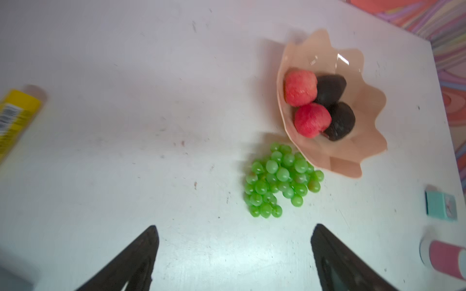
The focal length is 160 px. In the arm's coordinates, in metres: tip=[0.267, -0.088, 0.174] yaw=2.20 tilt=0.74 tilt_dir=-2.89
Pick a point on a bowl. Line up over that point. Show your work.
Bowl: pixel (338, 156)
Going straight down, the gripper lands at: (198, 202)
Gap right in the image ≈ 0.266 m
Gap up in the image ≈ 0.071 m
Image right, in the arm's axes = (cos(yaw), sin(yaw)) = (cos(2.20), sin(2.20)) = (-0.589, 0.808)
Image up, in the arm's axes = (-sin(yaw), cos(yaw)) = (-0.808, -0.589)
Move = gap right × image right + gap up × image up = 0.266 × (-0.589, 0.808) + 0.071 × (-0.808, -0.589) = (-0.214, 0.173) m
Target = tip + move = (0.267, -0.088) + (-0.214, 0.173) = (0.053, 0.085) m
Distance to move = √((-0.214)² + 0.173²) = 0.275 m
Already lined up (within 0.02 m)? 0.275 ≥ 0.02, so no
